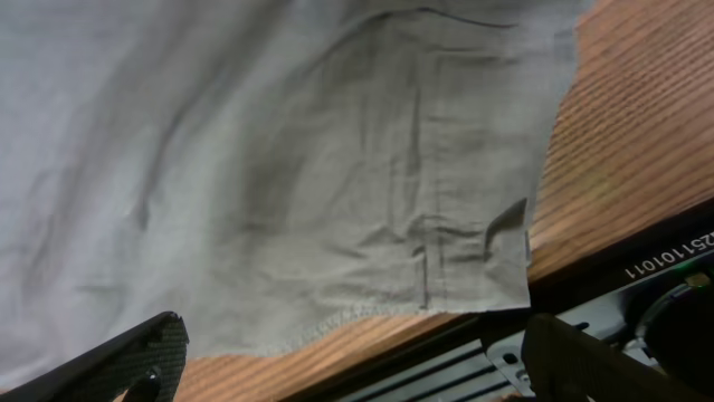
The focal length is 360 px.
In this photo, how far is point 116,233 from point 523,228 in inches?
8.13

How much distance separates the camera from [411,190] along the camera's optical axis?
17.3 centimetres

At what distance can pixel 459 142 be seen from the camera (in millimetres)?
161

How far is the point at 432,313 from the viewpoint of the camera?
202 millimetres

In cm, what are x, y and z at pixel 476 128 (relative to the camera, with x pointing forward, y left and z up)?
(15.8, -5.2, 3.1)

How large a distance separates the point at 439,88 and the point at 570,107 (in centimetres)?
5.7

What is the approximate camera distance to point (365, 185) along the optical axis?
172mm

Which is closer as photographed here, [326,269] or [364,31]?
[364,31]

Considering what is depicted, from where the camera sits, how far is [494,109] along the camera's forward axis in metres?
0.153

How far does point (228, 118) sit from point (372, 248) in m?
0.094

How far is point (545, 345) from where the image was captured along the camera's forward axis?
0.086 meters

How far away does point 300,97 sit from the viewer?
0.150m

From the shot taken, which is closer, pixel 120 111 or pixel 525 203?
pixel 120 111

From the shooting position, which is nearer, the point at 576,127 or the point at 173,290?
the point at 576,127

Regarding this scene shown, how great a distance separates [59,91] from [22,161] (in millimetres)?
44

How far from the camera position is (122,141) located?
159mm

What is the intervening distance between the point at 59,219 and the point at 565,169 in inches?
9.81

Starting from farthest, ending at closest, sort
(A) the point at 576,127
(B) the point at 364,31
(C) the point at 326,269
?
(C) the point at 326,269 > (A) the point at 576,127 > (B) the point at 364,31

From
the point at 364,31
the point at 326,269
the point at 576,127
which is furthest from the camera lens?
the point at 326,269

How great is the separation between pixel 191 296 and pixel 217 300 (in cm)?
1.5

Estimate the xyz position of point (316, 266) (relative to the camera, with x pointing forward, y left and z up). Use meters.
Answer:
(0.196, 0.022, -0.035)

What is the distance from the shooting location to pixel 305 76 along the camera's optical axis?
145 mm

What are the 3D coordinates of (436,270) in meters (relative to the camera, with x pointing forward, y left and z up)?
(0.193, -0.042, -0.037)
